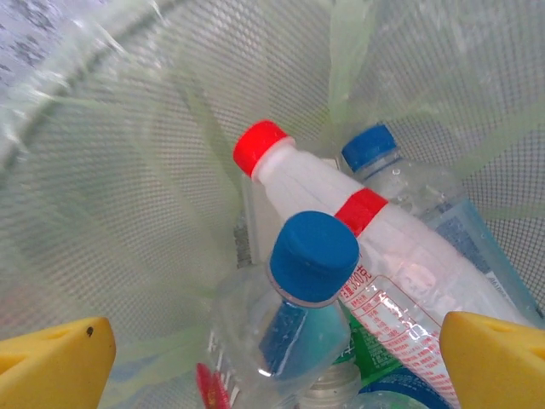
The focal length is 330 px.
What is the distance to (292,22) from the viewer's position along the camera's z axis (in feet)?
0.49

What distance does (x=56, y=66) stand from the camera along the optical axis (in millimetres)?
115

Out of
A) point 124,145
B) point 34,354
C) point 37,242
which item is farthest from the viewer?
point 124,145

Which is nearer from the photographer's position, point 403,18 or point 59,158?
point 59,158

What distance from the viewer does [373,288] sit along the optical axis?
0.13 meters

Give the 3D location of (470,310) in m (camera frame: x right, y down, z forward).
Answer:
(0.072, 0.038, 0.120)

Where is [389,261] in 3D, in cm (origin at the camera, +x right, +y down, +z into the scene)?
(4.4, 2.1, 12.5)

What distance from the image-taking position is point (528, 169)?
20.5 centimetres

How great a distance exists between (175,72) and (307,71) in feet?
0.24

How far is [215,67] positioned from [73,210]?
88 millimetres

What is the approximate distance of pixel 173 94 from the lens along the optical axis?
0.15 meters

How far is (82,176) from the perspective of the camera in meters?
0.13

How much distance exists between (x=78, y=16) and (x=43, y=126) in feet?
0.93

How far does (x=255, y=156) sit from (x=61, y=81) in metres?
0.07

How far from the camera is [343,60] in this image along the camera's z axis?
0.591 ft

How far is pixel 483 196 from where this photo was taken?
0.799ft

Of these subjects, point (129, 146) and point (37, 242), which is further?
point (129, 146)
